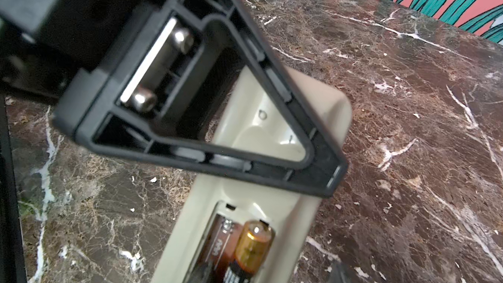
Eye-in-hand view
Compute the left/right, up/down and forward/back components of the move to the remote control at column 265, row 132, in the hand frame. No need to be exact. About 0 centimeters to the left, 4 centimeters up and 2 centimeters forward.
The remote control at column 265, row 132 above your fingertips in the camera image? Yes.
